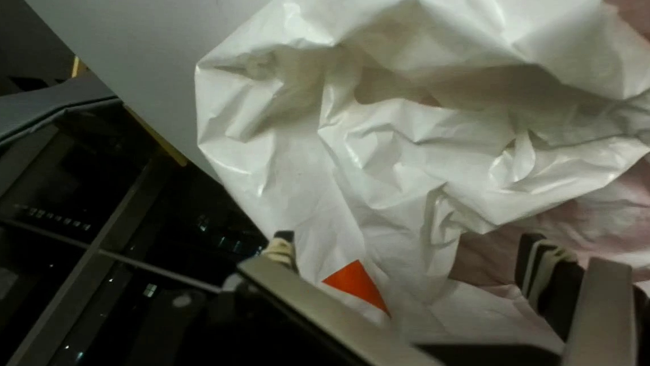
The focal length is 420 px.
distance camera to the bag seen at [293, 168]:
0.221 metres
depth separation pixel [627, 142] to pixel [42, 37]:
2.240 metres
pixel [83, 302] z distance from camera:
2.253 metres
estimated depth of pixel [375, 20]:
0.129 metres
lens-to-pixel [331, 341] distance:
0.084 metres
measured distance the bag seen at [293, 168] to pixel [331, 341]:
0.144 metres
